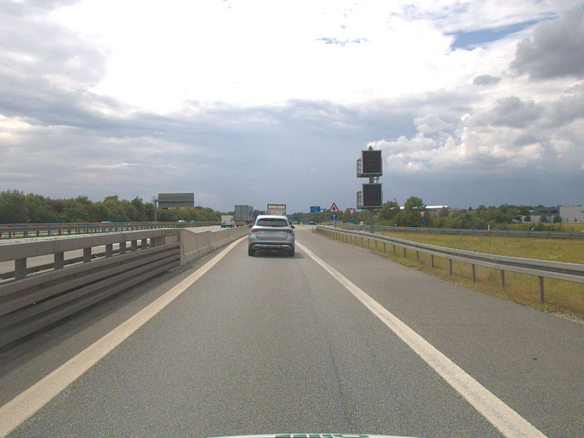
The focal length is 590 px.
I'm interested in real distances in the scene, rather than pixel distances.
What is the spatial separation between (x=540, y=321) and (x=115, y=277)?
7.20 metres

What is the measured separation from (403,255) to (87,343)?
1836 cm

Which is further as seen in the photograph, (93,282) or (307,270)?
(307,270)

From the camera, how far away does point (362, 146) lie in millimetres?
41942

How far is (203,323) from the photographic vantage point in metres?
8.52

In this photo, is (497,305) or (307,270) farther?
(307,270)

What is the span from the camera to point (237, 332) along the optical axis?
7921 millimetres

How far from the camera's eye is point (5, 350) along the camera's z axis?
21.9ft

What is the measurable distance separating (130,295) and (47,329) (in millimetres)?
3425

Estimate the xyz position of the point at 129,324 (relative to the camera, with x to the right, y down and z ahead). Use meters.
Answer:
(-2.34, 1.44, 8.45)

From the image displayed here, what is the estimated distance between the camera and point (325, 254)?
25198 millimetres

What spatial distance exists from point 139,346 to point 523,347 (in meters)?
4.61

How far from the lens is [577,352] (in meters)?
6.75

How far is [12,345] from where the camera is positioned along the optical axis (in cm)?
692

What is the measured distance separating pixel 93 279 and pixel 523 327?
6629mm

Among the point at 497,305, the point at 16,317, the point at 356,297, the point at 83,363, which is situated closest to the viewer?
the point at 83,363

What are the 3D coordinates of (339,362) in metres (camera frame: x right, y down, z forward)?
(0.51, 1.45, 6.27)

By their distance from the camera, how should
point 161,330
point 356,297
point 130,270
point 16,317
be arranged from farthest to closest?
point 130,270
point 356,297
point 161,330
point 16,317

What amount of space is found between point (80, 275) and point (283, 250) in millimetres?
13917

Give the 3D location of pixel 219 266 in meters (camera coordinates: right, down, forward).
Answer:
(-2.20, 1.39, 18.00)

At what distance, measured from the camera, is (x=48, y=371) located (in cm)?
583

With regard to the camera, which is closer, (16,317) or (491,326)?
(16,317)

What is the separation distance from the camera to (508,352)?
6818mm
